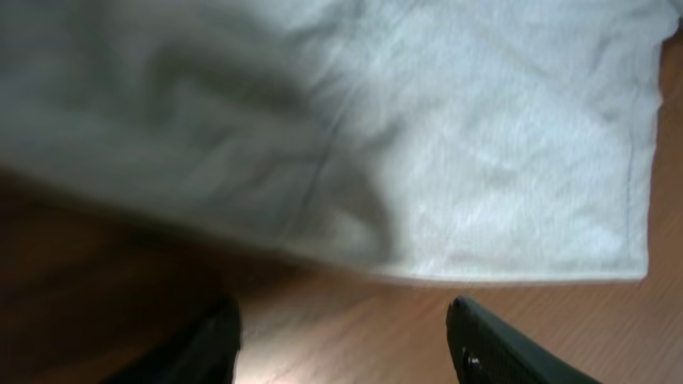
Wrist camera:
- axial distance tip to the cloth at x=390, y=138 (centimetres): 4.7
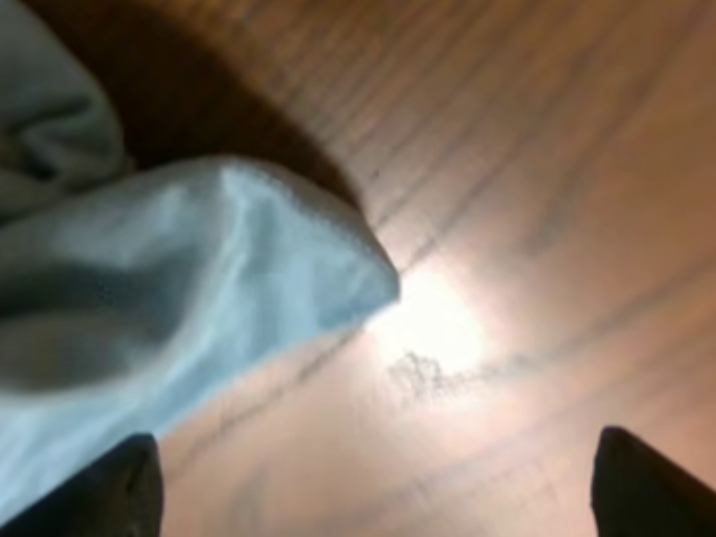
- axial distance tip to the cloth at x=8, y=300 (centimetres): 4.8
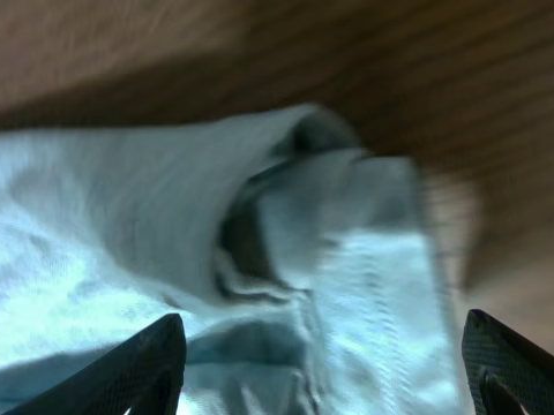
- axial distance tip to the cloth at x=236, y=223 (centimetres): 0.8
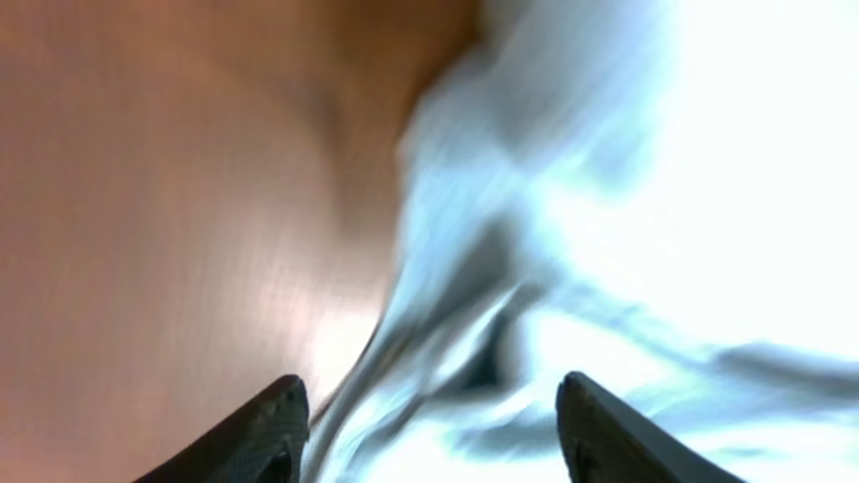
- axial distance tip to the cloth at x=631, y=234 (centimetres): 8.3
